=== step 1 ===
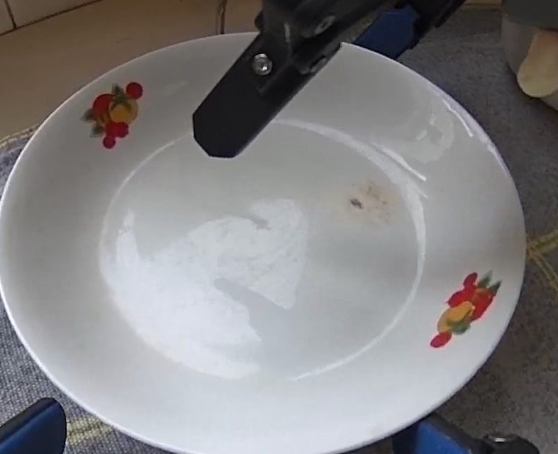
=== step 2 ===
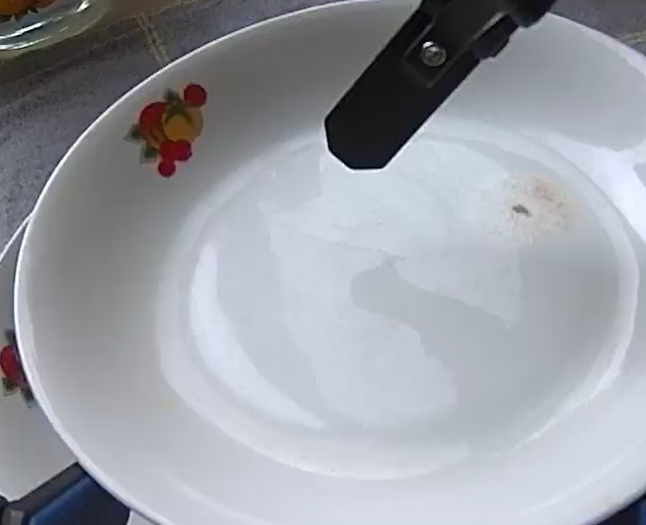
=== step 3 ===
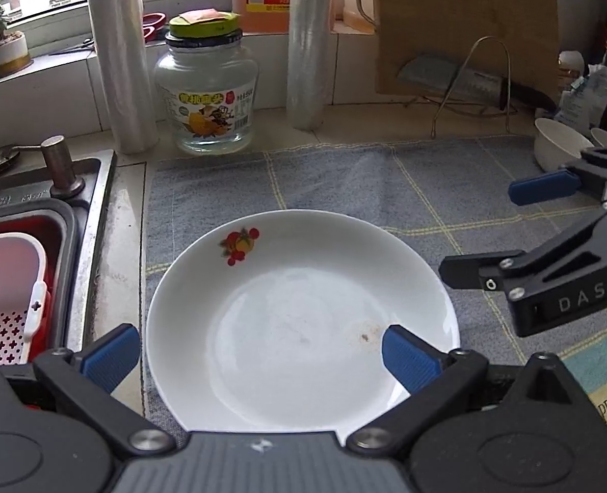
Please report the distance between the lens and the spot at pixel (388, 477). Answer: Around 5.2 centimeters
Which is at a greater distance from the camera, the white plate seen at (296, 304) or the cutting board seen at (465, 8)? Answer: The cutting board
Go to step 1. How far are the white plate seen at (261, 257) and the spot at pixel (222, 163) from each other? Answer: Around 4.9 centimeters
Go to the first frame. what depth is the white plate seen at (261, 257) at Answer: Around 19.2 centimeters
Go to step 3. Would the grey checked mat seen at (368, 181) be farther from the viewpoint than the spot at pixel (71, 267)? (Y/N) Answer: Y
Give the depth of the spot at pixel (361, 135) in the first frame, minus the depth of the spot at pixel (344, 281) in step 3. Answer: -5.9 centimeters
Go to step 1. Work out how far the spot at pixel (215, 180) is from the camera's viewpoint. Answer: Around 21.2 centimeters
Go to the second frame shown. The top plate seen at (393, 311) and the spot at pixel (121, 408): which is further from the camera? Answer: The top plate seen at (393, 311)
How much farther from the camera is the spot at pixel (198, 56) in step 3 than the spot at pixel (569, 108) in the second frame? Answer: 14.7 centimeters
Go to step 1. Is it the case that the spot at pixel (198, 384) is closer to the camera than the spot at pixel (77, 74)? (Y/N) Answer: Y
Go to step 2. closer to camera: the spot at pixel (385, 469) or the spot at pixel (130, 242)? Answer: The spot at pixel (385, 469)
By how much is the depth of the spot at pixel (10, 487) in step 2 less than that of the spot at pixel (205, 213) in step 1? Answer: 3.8 centimeters
